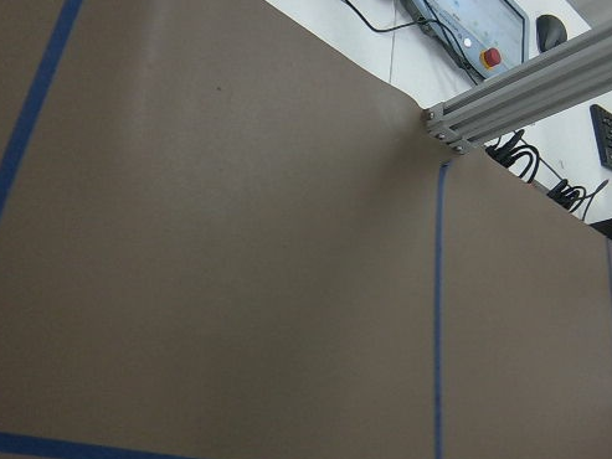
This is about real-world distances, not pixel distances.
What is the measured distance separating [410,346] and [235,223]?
8.26 inches

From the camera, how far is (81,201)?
0.38m

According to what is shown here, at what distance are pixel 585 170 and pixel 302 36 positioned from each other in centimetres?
81.7

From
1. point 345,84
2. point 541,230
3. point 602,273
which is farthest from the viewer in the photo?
point 602,273

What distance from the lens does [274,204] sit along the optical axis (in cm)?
47.9

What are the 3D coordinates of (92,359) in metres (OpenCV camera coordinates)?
(-0.130, 0.079, 0.361)

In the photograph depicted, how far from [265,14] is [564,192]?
2.073ft

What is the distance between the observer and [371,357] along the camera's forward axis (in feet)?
1.65

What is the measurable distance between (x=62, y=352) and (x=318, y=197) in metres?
0.24

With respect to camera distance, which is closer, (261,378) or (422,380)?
(261,378)

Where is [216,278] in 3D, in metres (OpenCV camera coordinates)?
(-0.065, 0.036, 0.428)

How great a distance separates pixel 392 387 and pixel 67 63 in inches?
14.36

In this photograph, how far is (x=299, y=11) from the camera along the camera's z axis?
28.28 inches

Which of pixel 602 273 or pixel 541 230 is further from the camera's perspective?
pixel 602 273

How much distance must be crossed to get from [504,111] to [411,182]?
12.1 centimetres

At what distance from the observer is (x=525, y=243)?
71.8 centimetres

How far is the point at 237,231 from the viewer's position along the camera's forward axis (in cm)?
45.0

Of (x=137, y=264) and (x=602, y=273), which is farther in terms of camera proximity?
(x=602, y=273)

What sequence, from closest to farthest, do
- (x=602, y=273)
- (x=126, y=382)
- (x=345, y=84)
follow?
(x=126, y=382) < (x=345, y=84) < (x=602, y=273)

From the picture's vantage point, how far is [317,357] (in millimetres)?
467

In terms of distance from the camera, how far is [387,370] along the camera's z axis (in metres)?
0.51

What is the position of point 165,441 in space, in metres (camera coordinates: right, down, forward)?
(-0.089, 0.135, 0.376)

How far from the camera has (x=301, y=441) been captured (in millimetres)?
438
